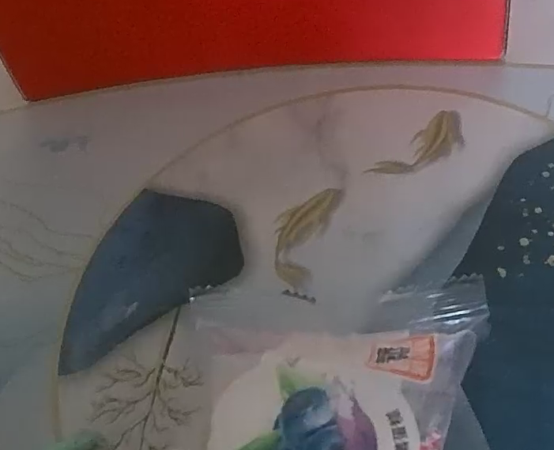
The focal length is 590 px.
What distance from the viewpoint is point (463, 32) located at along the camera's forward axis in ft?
0.870

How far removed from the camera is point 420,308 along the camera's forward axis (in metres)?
0.195

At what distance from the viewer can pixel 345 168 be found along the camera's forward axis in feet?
0.803

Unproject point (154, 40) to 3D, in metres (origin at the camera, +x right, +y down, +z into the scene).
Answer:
(-0.065, -0.098, 0.296)

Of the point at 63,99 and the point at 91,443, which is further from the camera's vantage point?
the point at 63,99

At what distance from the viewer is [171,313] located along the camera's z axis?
0.215 metres

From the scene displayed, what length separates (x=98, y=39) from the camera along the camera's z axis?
29.8 cm

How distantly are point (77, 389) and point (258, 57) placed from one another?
0.185 meters

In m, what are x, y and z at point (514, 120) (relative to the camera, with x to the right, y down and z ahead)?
(0.104, -0.050, 0.247)

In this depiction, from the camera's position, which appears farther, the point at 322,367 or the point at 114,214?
the point at 114,214

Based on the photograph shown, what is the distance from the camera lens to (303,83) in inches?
11.39

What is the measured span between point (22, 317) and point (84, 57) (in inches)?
5.99

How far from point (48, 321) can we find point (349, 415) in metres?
0.151

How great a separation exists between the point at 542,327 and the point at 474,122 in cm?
10.6

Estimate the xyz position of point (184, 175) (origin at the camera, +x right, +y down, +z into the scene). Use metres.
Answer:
(-0.042, -0.023, 0.263)

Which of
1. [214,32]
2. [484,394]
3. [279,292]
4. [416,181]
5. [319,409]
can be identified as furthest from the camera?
[214,32]

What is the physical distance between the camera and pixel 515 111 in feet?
0.823

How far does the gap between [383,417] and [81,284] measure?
0.156 meters

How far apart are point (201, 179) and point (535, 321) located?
0.495 ft

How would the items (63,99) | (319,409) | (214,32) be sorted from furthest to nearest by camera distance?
(63,99) → (214,32) → (319,409)

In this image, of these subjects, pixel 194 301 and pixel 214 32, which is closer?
pixel 194 301

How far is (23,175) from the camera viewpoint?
0.295m

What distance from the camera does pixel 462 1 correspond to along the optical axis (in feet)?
0.826
